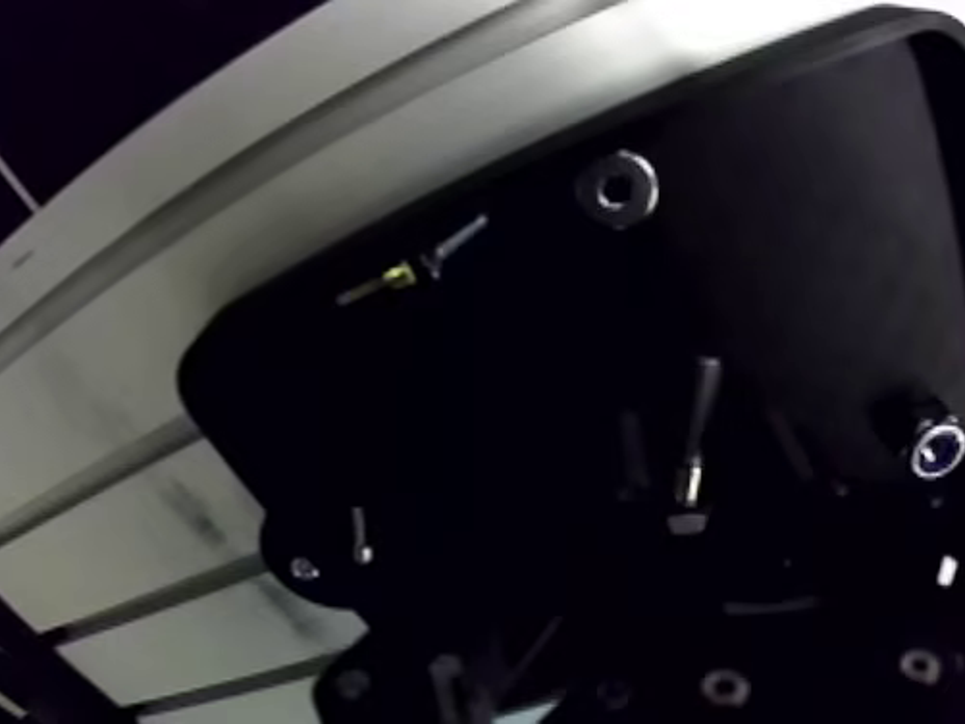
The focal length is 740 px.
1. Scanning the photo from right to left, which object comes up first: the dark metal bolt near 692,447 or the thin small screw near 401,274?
the dark metal bolt
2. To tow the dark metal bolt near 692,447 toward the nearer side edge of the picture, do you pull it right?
yes
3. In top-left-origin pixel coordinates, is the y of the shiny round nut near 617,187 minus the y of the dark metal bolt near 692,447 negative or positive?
negative
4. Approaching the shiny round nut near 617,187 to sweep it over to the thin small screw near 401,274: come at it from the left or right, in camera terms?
right
